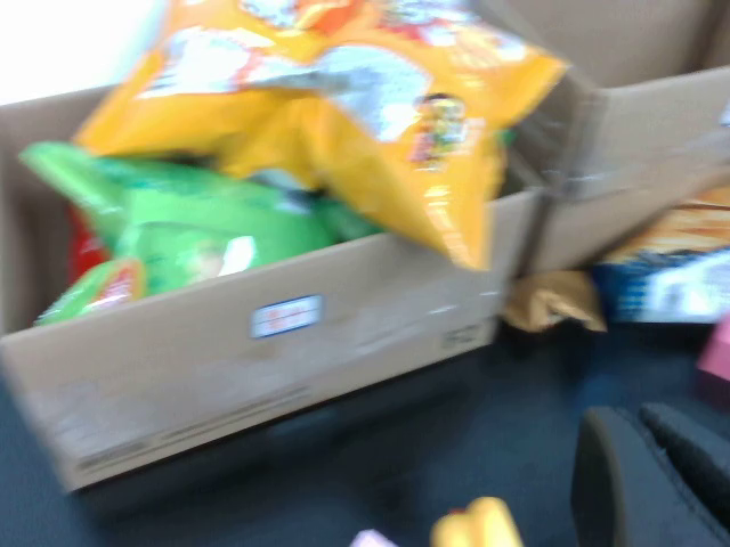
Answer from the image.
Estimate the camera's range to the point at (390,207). That's 14.8 inches.
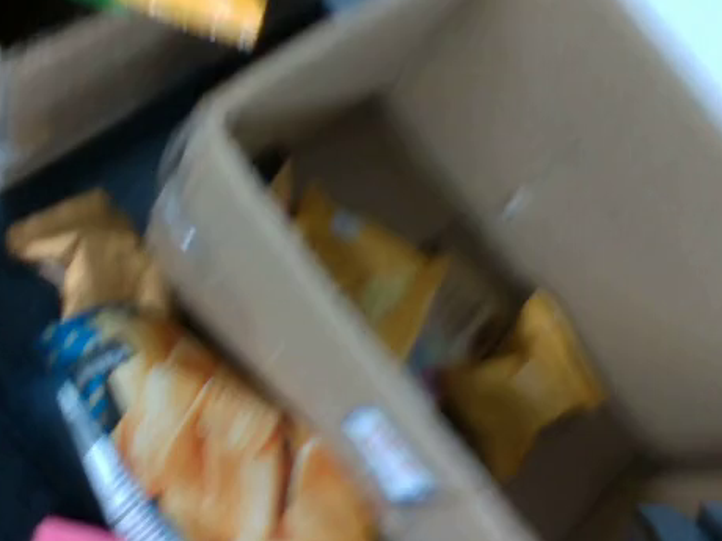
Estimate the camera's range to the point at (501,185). That's 20.6 inches.
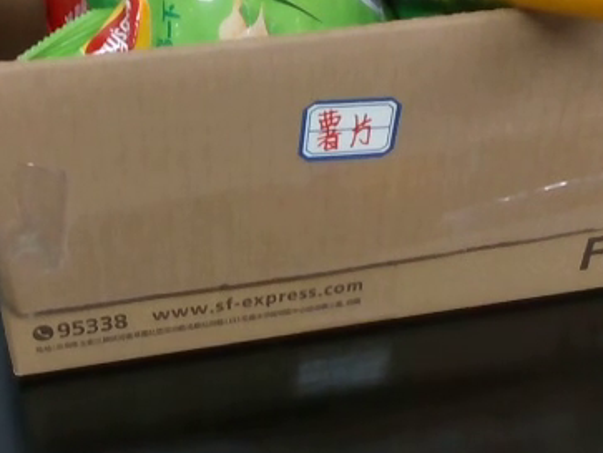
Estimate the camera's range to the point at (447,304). That's 19.1 inches.
